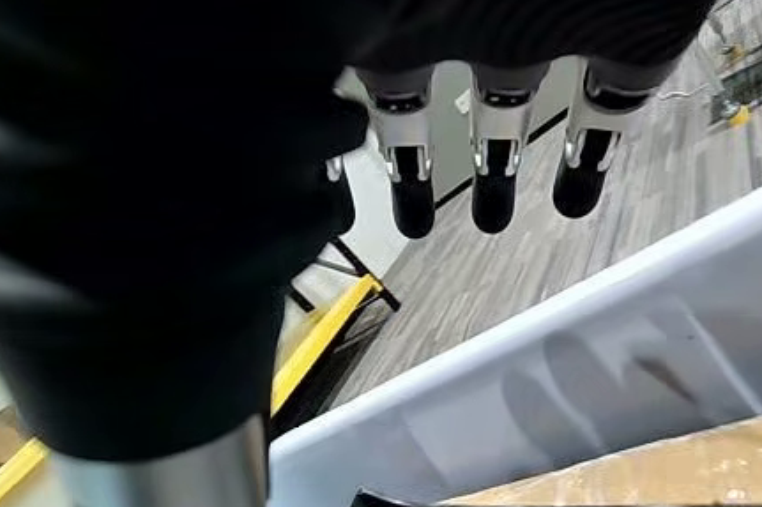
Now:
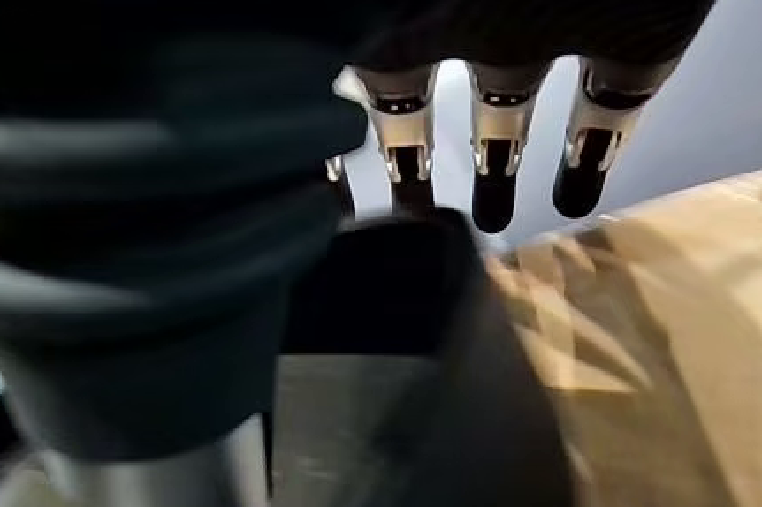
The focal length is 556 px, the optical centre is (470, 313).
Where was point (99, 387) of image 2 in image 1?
on the gripper
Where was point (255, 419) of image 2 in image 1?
on the gripper
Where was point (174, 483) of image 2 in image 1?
on the gripper
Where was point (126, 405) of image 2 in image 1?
on the gripper
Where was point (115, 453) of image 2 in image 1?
on the gripper
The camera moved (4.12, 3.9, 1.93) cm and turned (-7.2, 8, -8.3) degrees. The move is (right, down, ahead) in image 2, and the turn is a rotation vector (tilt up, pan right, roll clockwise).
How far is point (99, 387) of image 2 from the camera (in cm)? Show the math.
Match in image 1: it moves with the camera, so can't triangulate
Depth ≈ 5.8 cm
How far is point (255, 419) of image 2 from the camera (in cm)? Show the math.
Match in image 1: it moves with the camera, so can't triangulate
Depth ≈ 7.1 cm
